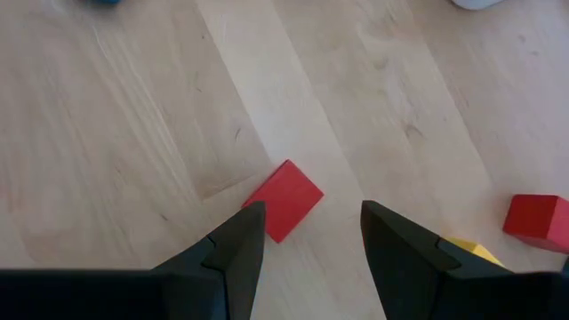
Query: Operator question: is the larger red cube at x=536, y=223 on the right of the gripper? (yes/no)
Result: yes
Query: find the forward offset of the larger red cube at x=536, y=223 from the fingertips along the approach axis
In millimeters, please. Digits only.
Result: 66
